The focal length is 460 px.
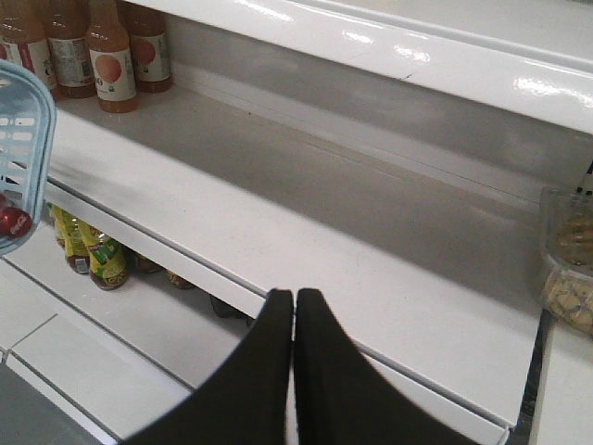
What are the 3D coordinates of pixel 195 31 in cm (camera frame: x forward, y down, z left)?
(83.6, -32.4, 19.5)

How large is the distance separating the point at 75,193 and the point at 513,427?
1.895ft

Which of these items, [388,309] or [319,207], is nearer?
[388,309]

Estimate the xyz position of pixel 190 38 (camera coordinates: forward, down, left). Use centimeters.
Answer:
(84.9, -31.6, 20.9)

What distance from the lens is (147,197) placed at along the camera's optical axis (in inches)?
24.17

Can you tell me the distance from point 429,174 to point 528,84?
0.439m

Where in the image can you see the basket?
(24, 139)

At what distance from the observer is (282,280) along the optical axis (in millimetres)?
507

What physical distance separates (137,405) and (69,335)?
0.724 feet

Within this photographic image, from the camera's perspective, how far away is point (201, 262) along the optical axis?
53.9cm

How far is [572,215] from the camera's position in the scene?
0.503 metres

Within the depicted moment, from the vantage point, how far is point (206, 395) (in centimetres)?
7.1

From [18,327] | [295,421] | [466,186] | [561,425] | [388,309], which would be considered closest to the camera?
[561,425]

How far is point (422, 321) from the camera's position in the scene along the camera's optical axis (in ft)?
1.559

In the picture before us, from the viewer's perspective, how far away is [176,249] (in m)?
0.555

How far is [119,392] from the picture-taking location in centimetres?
79.5

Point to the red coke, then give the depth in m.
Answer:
(13, 221), 0.476 m

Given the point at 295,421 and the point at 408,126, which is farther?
the point at 408,126

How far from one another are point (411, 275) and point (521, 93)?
0.298m
